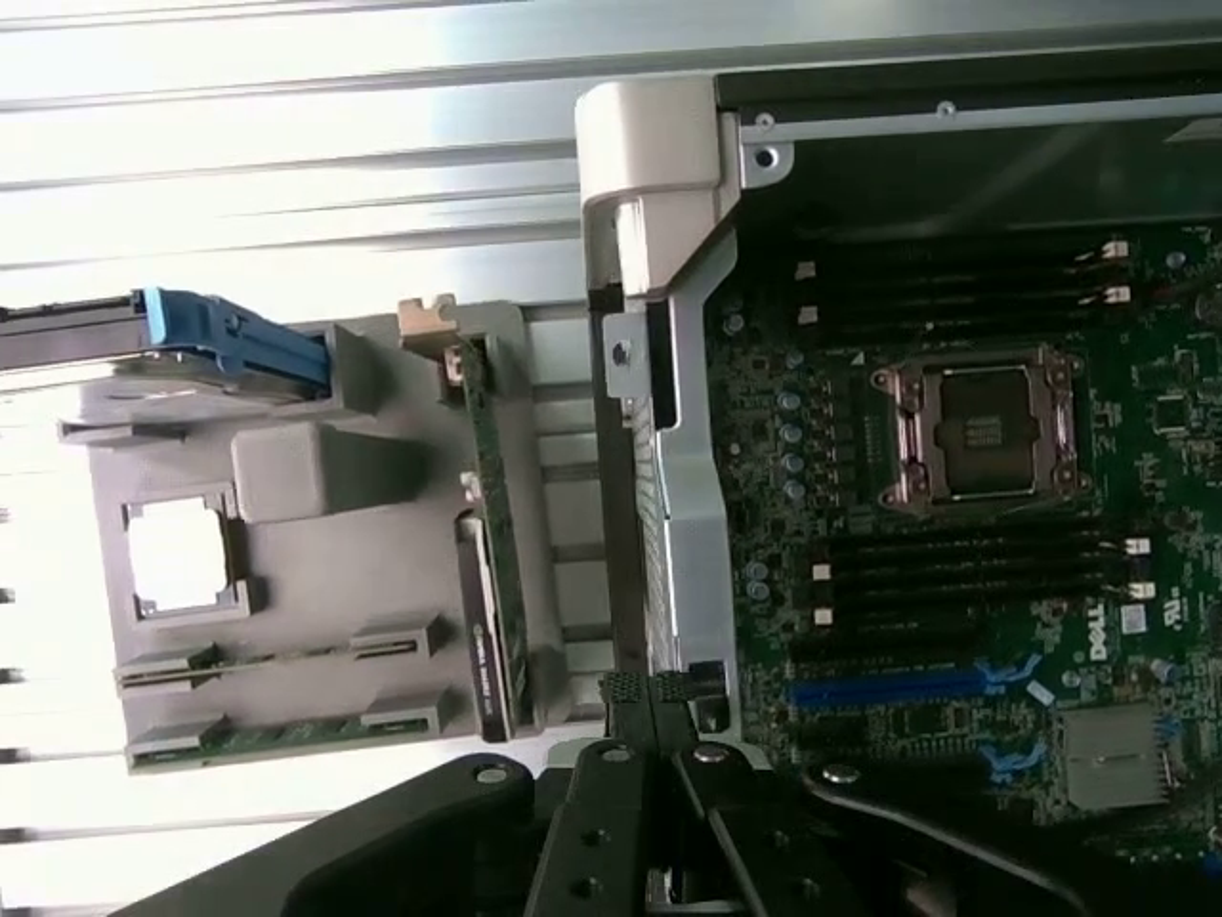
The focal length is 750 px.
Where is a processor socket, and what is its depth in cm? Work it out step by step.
Position in the image: (986, 438)
Edge pixels: (895, 437), (1074, 424)
Apparent size = sqrt((1074 - 895)^2 + (437 - 424)^2) = 179 px
Real size: about 8.6 cm
Distance = focal length * real size / apparent size = 750 * 8.6 / 179 = 36.0 cm
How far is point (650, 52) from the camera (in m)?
0.370
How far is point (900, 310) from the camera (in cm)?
35.2
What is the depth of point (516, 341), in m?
0.366
